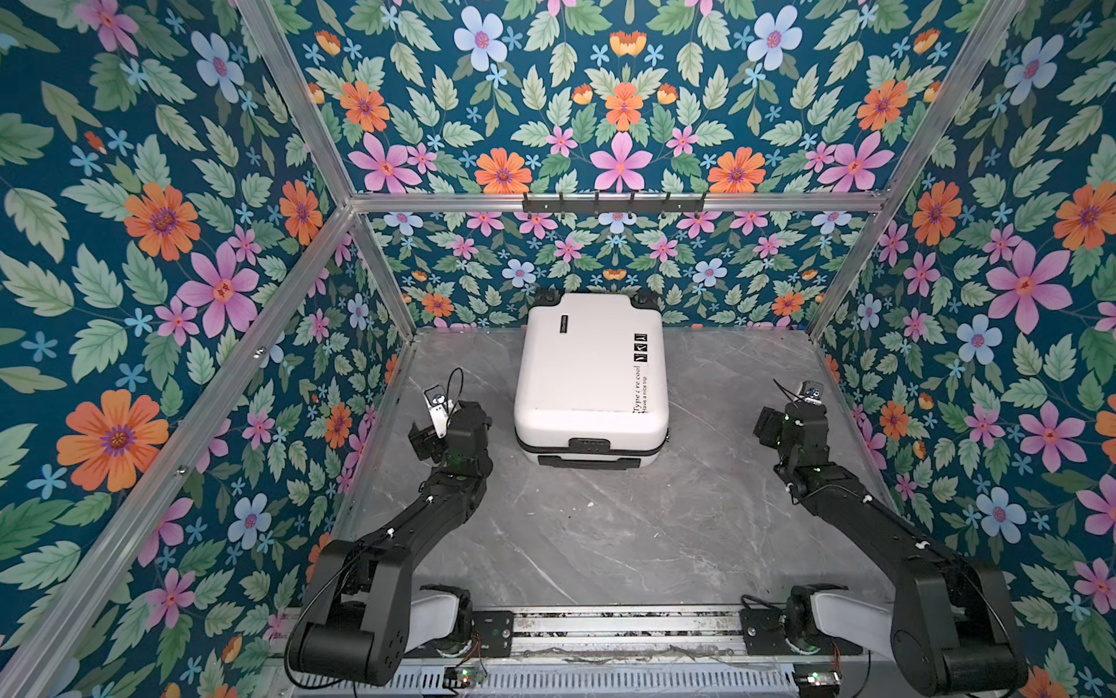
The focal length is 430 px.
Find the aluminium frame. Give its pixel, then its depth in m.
(190, 426), 0.574 m
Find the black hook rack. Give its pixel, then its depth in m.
(560, 205), 0.933 m
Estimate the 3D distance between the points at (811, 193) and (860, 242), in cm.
18.8
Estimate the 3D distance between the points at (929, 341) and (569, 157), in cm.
82.1
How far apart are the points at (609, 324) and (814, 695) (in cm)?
75.4
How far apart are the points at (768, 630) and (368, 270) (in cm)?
115.8
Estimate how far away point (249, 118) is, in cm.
70.0
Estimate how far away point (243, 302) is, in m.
0.700
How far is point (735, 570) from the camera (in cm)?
82.3
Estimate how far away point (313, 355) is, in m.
0.871
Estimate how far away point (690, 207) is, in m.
0.939
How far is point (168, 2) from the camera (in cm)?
57.4
